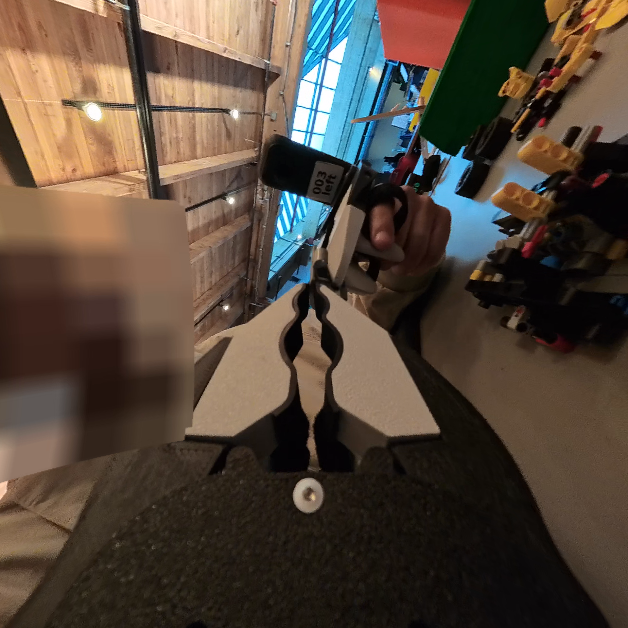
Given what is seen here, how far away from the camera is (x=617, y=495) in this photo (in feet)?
0.29

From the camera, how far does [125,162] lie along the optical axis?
278.2 cm

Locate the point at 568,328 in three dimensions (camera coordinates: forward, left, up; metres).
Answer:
(0.124, -0.120, -0.007)

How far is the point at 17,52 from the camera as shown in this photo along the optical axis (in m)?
1.78

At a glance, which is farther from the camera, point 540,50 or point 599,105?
point 540,50

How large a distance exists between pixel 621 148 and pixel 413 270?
0.521ft

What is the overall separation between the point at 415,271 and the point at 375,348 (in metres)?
0.20

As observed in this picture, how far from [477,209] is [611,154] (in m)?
0.25

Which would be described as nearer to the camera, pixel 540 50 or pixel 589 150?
pixel 589 150

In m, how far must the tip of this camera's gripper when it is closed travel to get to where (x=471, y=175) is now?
0.33

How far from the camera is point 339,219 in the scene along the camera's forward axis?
7.41 inches

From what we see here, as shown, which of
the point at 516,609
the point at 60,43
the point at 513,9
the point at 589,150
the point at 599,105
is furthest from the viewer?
the point at 60,43

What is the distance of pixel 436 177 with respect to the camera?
0.70 m

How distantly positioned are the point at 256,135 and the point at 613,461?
5841 mm

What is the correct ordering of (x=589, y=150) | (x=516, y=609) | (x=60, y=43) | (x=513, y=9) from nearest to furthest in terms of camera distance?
(x=516, y=609) < (x=589, y=150) < (x=513, y=9) < (x=60, y=43)

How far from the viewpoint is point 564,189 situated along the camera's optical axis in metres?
0.11

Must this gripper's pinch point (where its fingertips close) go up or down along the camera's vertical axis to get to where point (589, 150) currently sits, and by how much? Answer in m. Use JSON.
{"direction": "up", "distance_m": 0.052}

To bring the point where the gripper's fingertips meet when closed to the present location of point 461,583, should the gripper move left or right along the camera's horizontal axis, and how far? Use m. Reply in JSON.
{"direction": "right", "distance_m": 0.023}

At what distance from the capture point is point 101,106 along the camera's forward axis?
7.643 feet

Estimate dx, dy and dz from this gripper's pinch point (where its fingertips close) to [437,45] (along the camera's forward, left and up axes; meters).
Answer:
(0.488, -0.300, 0.637)

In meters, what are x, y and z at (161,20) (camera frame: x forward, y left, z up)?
(2.570, 1.485, 2.866)

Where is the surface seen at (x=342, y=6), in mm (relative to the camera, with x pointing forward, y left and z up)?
(4865, -528, 5680)

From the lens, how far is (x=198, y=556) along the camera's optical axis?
0.04 metres

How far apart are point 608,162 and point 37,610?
20.6 cm

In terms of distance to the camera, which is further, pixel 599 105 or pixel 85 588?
pixel 599 105

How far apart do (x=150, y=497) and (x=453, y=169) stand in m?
0.68

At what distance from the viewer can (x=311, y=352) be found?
1.423ft
